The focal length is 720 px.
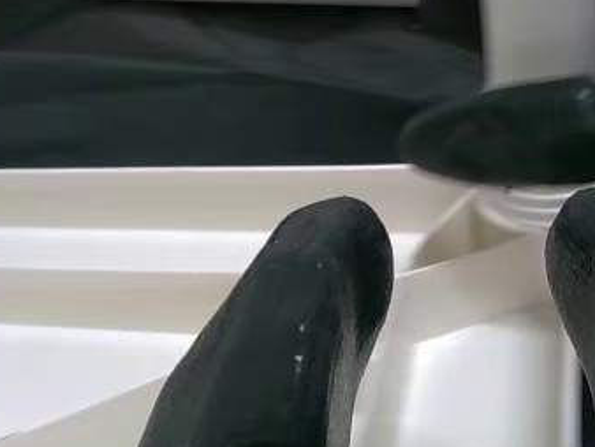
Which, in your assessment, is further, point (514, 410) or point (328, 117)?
point (328, 117)

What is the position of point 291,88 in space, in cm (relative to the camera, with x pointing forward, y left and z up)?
(34.2, 0.2, 6.4)

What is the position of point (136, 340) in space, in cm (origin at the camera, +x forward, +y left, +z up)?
(22.9, 4.8, -3.5)

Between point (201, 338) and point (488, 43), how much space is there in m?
0.156

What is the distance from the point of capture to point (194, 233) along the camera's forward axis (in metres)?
0.253

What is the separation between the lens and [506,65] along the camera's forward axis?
0.646 ft

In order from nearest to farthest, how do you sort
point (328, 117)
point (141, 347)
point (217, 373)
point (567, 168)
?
1. point (217, 373)
2. point (567, 168)
3. point (141, 347)
4. point (328, 117)

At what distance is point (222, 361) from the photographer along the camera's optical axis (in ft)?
0.216

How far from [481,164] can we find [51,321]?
0.486 ft

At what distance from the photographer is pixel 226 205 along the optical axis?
0.815 ft

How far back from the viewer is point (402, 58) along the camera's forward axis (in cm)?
34.6

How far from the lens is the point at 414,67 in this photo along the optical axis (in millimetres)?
336

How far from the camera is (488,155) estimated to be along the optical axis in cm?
18.0

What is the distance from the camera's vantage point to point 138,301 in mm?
234

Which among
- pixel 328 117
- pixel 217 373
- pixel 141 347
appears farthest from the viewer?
pixel 328 117

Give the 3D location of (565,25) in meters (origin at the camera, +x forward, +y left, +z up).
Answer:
(0.182, -0.072, 0.053)

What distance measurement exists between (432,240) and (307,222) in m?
0.134

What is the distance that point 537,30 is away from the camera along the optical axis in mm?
186

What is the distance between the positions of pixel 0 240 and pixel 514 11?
196mm

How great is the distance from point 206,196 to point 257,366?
18.9 centimetres

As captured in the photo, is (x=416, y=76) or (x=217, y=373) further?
(x=416, y=76)

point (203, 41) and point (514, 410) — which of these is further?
point (203, 41)

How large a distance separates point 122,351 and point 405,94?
6.58 inches
